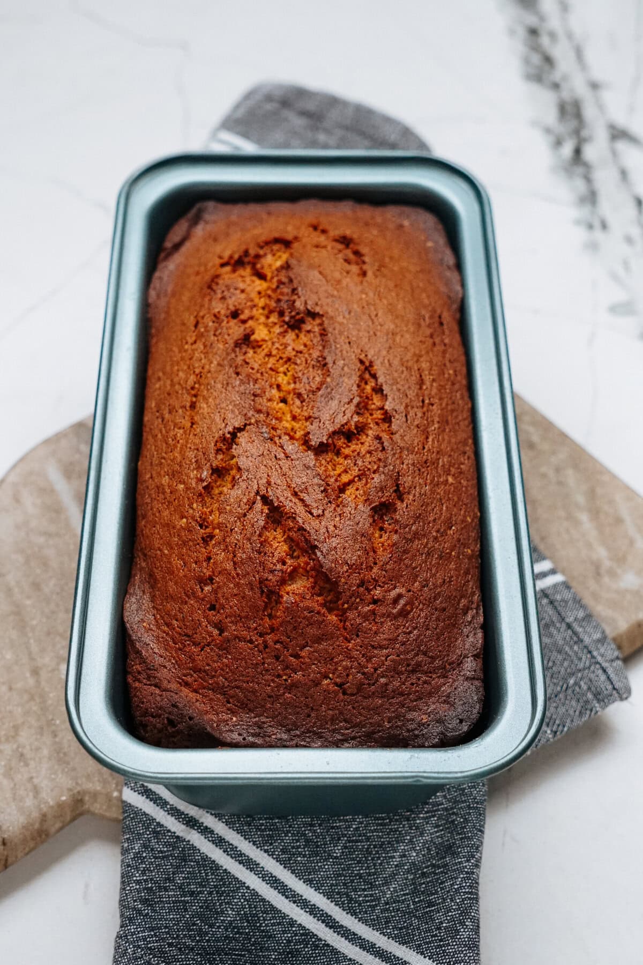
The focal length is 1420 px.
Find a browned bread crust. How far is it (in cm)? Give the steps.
Location: (306, 487)
Endpoints: (306, 201), (306, 745)
Apparent size = 745 - 201 = 544 px
Actual size ≈ 16.8 cm
Distance = focal length * actual size / apparent size = 1420 * 16.8 / 544 = 43.9 cm
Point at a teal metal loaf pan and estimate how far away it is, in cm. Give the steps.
Location: (119, 489)
Endpoints: (293, 151), (312, 813)
Apparent size = sqrt((312 - 293)^2 + (813 - 151)^2) = 662 px
Actual size ≈ 20.7 cm
Distance = focal length * actual size / apparent size = 1420 * 20.7 / 662 = 44.4 cm
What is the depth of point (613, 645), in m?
0.50
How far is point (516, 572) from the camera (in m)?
0.44
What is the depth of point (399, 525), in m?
0.43
